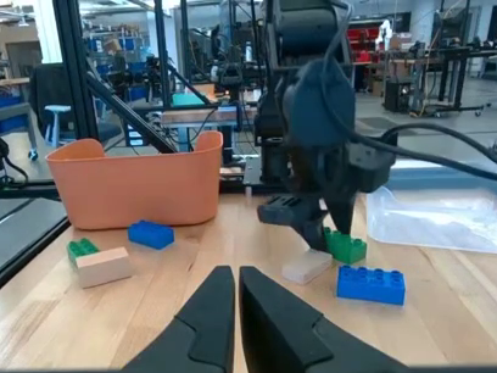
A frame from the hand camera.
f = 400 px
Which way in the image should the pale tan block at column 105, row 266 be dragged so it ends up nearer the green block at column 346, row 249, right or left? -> right
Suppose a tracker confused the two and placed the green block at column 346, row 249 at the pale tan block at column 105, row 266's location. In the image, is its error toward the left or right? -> left
